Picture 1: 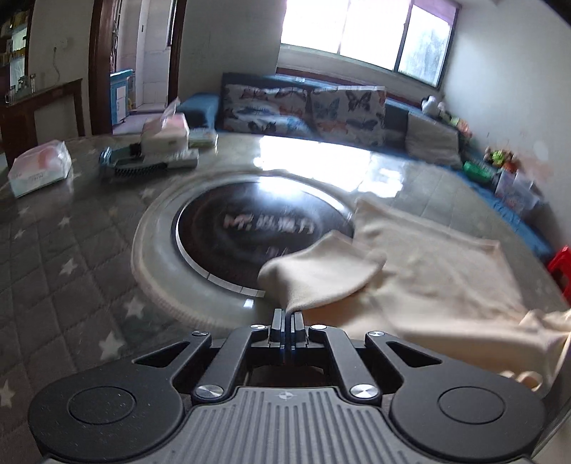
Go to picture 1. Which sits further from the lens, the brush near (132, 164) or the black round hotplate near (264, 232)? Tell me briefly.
The more distant is the brush.
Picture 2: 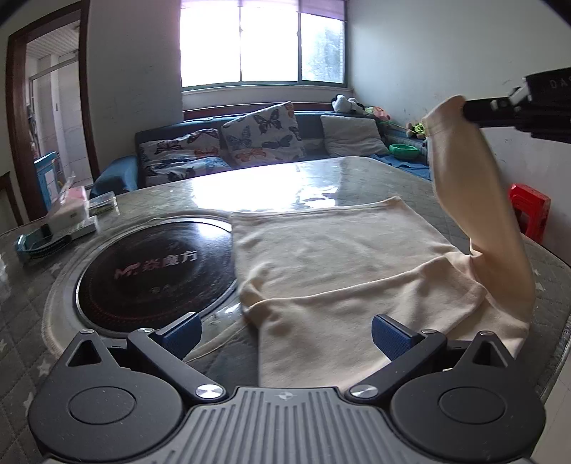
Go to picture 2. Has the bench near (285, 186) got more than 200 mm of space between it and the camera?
yes
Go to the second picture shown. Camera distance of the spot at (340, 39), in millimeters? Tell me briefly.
Maybe 2485 mm.
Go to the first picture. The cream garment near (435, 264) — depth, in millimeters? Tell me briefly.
Maybe 313 mm.
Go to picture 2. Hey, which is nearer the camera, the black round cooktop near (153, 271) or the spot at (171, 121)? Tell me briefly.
That's the black round cooktop near (153, 271).
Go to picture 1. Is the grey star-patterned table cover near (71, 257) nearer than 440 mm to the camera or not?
yes
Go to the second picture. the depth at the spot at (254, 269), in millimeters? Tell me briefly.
Looks like 274 mm.
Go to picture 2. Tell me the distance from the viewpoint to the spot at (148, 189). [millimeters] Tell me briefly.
Estimated at 531 mm.
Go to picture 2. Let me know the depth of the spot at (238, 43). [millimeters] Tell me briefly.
That's 2164 mm.
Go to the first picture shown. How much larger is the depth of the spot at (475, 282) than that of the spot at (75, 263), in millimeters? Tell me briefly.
Looks like 74 mm.
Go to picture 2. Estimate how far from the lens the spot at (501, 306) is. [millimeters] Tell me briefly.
The camera is 200 mm from the spot at (501, 306).
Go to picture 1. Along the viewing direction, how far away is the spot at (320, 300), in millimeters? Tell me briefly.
Estimated at 188 mm.
